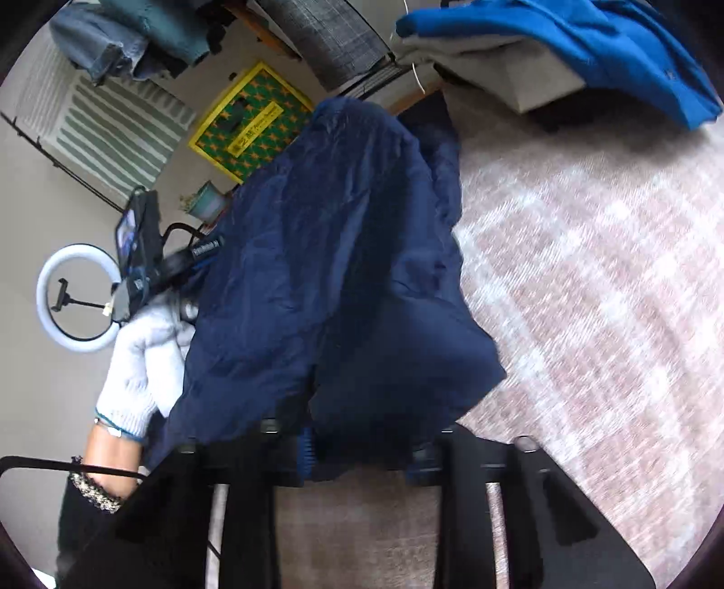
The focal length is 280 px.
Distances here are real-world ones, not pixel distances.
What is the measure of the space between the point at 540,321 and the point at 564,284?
0.80 inches

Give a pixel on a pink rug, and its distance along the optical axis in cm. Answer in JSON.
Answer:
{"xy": [588, 295], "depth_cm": 8.6}

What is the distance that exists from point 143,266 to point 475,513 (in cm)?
26.3

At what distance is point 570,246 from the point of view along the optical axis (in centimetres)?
9.8

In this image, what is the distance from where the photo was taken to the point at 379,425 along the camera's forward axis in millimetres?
71

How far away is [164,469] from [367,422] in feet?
0.202

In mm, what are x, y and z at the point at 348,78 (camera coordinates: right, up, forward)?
(-20, 492, 471)

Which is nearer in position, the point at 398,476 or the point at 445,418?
the point at 445,418

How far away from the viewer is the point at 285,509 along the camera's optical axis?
12.5cm

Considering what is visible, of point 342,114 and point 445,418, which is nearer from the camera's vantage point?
point 445,418

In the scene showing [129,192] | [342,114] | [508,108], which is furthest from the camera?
[129,192]

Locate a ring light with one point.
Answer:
(77,297)

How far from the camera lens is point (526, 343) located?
0.096 m

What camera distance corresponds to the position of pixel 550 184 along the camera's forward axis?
0.381 feet

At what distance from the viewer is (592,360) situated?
2.98 inches

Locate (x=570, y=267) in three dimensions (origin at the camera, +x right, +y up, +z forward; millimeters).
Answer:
(94, 15, 95)

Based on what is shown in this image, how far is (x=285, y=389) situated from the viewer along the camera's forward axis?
0.466 feet

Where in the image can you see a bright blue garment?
(588,45)

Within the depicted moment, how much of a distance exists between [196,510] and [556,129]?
0.258 metres

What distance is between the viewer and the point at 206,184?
0.833 m
